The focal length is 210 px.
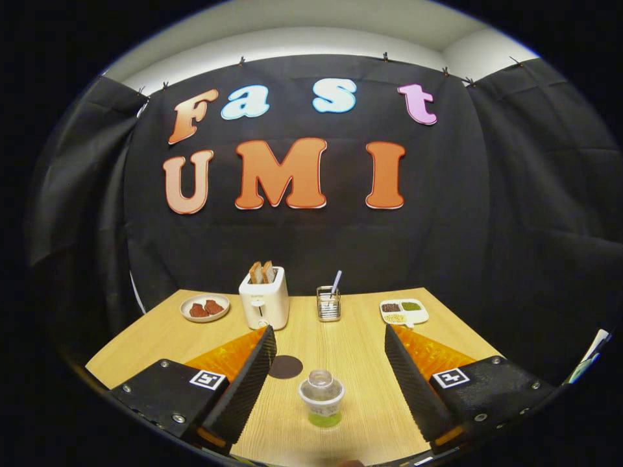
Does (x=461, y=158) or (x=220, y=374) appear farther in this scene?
(x=461, y=158)

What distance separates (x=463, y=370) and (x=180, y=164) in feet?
3.621

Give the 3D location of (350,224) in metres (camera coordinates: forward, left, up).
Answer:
(0.764, -0.140, 0.037)

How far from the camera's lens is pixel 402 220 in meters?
0.739

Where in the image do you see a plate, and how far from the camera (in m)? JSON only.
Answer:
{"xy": [204, 309], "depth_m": 0.658}

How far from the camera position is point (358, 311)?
2.078ft

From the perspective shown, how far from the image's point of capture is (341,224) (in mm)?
768

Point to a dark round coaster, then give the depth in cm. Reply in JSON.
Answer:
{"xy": [286, 368], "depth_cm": 39.6}

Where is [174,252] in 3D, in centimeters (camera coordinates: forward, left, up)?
(88.9, 67.9, -9.8)

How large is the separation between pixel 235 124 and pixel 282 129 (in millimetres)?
224

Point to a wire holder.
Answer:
[328, 304]

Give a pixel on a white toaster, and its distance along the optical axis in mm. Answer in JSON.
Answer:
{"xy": [263, 299], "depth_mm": 526}

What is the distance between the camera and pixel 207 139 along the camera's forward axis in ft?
2.551

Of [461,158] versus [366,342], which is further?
[461,158]

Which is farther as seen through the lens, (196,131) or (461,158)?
(196,131)

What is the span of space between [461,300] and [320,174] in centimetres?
87.3

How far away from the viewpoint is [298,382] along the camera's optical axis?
347mm

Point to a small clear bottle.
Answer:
(321, 397)

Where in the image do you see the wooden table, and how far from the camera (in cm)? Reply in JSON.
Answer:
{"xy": [351, 354], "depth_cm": 43.1}

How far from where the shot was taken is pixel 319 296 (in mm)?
640

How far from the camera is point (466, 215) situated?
2.283 ft

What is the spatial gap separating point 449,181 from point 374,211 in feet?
1.144

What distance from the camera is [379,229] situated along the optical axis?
2.475 ft
